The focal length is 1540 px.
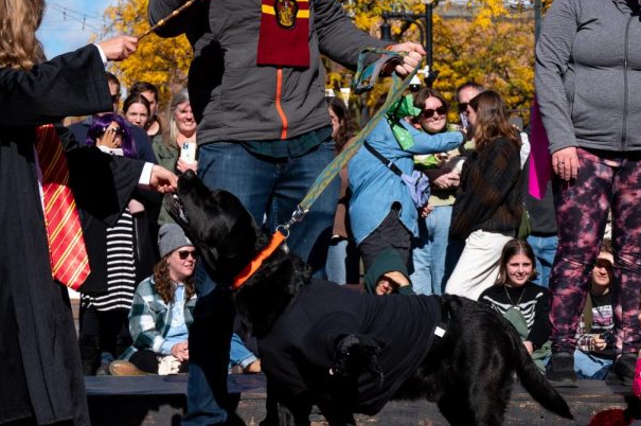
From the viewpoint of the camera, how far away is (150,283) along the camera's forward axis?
10.1m

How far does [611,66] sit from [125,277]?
165 inches

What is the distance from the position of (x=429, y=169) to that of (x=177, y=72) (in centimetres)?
3283

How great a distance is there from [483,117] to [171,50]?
34226mm

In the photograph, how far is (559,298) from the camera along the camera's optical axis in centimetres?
725

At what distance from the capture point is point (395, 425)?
6.95 meters

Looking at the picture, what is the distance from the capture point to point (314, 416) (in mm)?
6811

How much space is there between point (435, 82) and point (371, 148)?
33.9 meters

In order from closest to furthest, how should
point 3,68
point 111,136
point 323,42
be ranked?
point 3,68 < point 323,42 < point 111,136

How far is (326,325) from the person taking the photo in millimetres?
5704

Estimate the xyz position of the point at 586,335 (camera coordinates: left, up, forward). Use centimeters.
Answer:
(-161, -74, 942)

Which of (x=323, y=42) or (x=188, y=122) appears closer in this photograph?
(x=323, y=42)

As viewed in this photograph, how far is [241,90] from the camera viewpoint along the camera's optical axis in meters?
6.20

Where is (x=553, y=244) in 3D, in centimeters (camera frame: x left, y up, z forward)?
(-163, -22, 1090)

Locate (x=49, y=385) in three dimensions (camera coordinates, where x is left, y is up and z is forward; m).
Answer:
(0.97, -0.62, 5.50)

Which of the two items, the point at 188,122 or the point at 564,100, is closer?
the point at 564,100

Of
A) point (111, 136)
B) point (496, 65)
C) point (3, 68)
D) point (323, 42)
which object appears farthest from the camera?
point (496, 65)

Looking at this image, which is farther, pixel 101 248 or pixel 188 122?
pixel 188 122

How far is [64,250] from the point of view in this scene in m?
5.74

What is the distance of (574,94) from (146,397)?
2425 mm

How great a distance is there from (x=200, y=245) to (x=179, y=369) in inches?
160

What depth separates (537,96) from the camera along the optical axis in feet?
23.6

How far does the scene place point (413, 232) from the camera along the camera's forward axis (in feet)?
36.4
